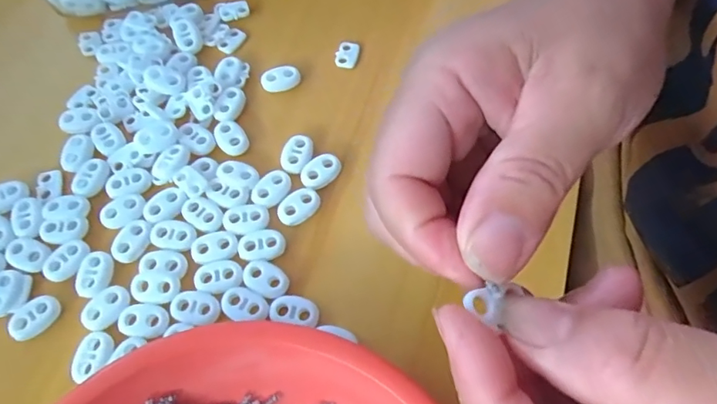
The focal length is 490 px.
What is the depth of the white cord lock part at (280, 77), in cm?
28.5
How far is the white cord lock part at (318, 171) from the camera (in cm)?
25.7
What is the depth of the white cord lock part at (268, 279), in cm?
23.0
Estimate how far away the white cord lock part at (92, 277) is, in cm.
23.5
